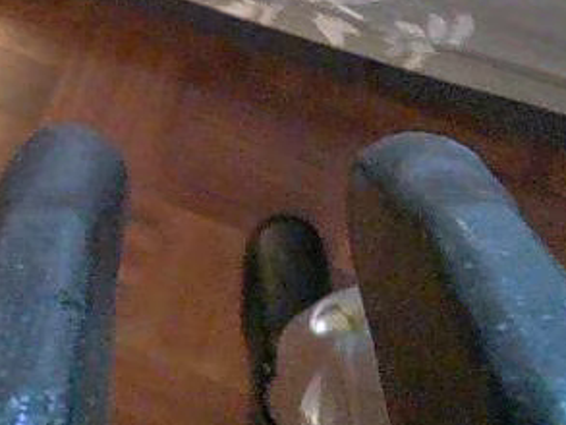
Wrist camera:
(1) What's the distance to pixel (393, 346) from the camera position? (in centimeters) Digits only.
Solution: 9.6
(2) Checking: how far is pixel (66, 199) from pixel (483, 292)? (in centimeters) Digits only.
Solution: 4.0
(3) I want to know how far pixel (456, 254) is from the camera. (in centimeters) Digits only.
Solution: 7.6
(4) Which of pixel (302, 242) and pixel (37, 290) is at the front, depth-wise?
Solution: pixel (37, 290)
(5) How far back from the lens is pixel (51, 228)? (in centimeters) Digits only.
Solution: 7.2
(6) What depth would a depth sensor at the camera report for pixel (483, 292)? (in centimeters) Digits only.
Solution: 7.1
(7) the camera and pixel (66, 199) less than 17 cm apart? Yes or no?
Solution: yes
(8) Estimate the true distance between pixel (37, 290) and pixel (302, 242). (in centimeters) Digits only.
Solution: 58.2
